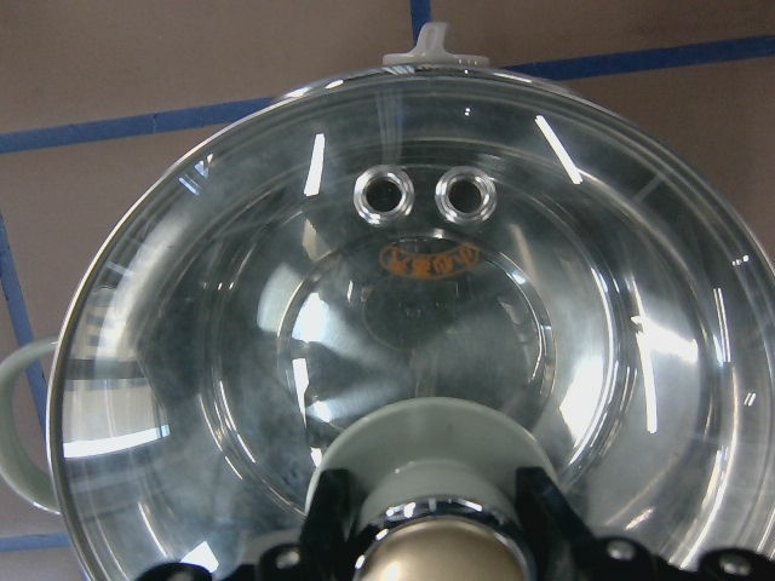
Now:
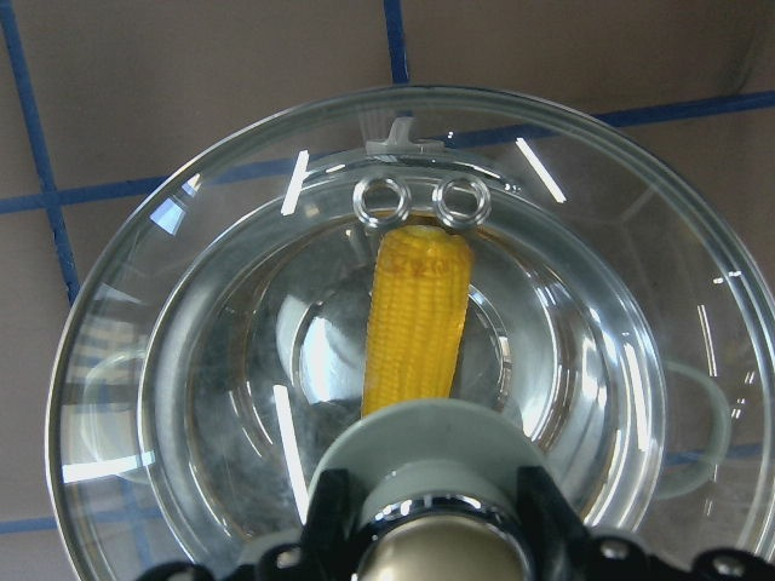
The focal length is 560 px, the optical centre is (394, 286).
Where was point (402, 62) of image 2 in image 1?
out of view
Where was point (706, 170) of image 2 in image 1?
out of view
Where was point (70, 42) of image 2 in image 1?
out of view
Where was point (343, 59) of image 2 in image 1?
out of view
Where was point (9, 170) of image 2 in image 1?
out of view
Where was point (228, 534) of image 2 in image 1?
out of view
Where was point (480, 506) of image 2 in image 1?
moved
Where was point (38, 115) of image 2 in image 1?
out of view
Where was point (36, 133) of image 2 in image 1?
out of view
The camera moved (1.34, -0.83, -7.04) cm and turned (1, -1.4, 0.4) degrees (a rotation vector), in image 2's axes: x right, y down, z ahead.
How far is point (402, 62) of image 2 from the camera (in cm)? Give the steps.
Same point in image 1: out of view, so can't triangulate
Depth ~ 34.3 cm
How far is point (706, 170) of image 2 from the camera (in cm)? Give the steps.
Same point in image 1: out of view, so can't triangulate
Depth ~ 35.0 cm
